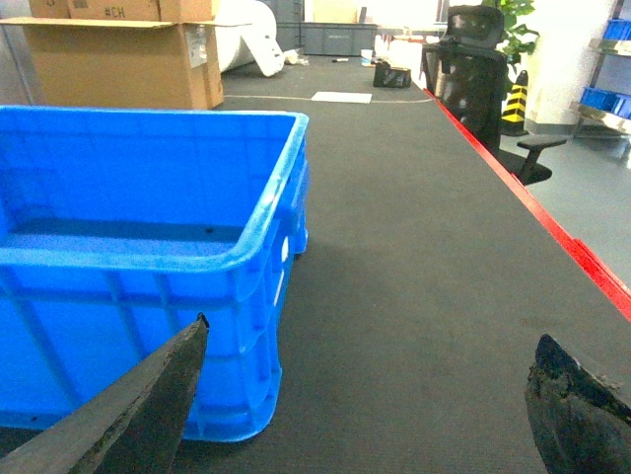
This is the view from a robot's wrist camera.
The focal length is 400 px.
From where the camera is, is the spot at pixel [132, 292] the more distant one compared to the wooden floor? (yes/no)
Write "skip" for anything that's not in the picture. skip
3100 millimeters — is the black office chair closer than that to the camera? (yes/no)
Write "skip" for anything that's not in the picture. yes
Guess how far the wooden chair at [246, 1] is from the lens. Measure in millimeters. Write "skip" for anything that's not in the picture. skip
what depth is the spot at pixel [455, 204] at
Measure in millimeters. around 683 millimeters
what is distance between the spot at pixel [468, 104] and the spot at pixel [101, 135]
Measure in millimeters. around 1463 millimeters
